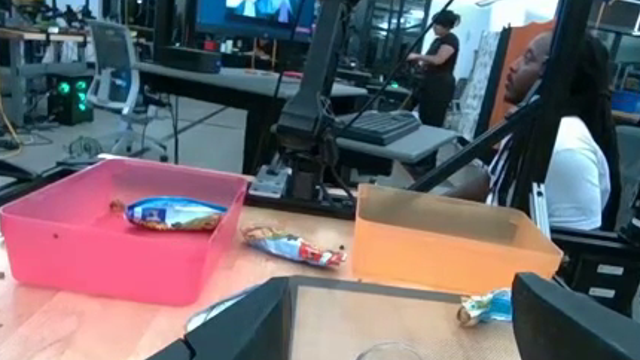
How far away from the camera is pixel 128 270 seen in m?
0.445

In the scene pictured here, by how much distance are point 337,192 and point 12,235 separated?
50.5 cm

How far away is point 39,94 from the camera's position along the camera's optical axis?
4179 mm

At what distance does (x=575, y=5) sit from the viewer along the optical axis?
69.1cm

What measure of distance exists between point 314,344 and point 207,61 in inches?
39.87

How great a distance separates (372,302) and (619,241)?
53.9 cm

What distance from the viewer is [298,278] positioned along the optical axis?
543 millimetres

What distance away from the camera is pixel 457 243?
1.807 feet

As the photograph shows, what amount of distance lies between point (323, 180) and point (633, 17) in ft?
14.941

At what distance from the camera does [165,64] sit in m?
1.277

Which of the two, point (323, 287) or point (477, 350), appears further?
point (323, 287)

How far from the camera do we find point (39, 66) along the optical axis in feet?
13.323

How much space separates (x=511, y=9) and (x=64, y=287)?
4.655 m

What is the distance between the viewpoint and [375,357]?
0.415 metres

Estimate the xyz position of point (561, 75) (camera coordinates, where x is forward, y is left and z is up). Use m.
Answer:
(0.713, -0.367, 0.159)

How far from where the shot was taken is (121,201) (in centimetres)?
67.3

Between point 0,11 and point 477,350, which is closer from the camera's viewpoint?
point 477,350

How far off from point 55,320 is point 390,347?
0.288 meters

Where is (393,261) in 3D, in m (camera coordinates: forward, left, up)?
(0.568, -0.089, -0.097)

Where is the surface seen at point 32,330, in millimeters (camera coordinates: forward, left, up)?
(392, 229, -121)

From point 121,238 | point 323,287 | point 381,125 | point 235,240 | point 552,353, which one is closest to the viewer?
point 552,353

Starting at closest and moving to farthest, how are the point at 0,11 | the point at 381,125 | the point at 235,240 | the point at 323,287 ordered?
the point at 323,287
the point at 235,240
the point at 381,125
the point at 0,11
